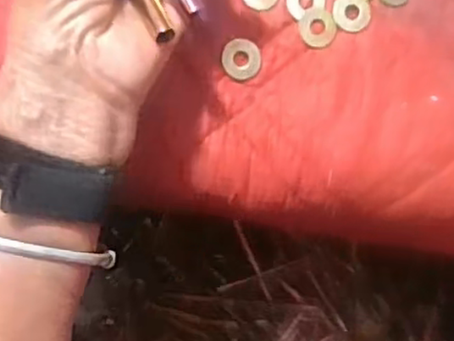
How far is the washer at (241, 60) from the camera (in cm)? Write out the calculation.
Edge pixels: (241, 38), (241, 81)
Physical size ≈ 2.4 cm
Size in pixels = 81 − 38 = 43 px
Focal length ≈ 650 px
Depth = focal length × physical size ÷ size in pixels = 650 × 2.4 ÷ 43 = 36.3 cm
